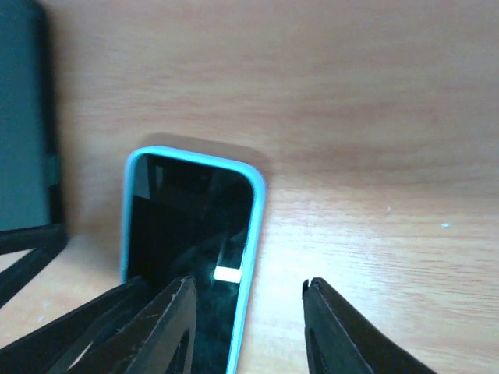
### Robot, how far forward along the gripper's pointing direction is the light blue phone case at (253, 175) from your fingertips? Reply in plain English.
The axial distance from the jaws to the light blue phone case at (253, 175) is 2.5 inches.

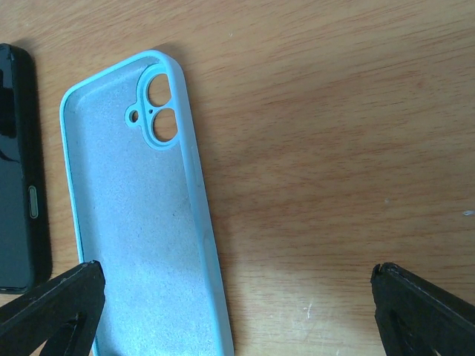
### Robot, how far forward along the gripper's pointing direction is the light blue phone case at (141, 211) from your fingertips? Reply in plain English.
The axial distance from the jaws to the light blue phone case at (141, 211) is 2.1 inches.

